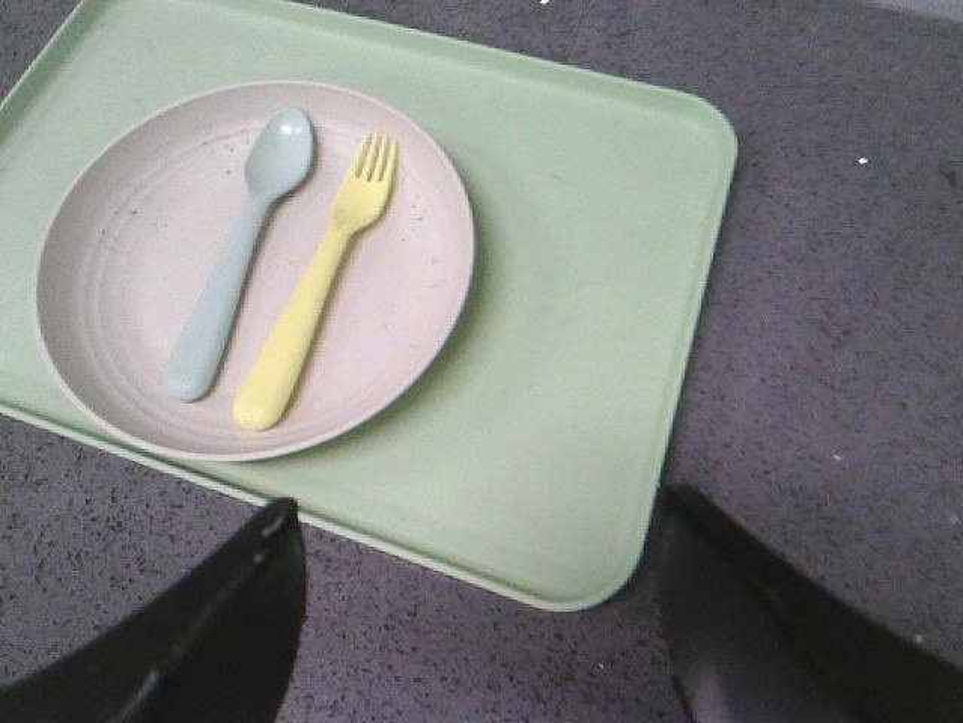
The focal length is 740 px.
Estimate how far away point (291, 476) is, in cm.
31.7
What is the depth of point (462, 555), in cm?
29.7
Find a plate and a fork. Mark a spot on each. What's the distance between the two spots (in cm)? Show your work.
Plate: pixel (139, 229), depth: about 37.1 cm
Fork: pixel (262, 399), depth: about 32.0 cm
Difference in the image plane: about 11.1 cm
Depth difference = 37.1 - 32.0 = 5.1 cm
Distance = sqrt(difference in the image plane^2 + depth difference^2) = sqrt(11.1^2 + 5.1^2) = 12.2 cm
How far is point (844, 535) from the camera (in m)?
0.303
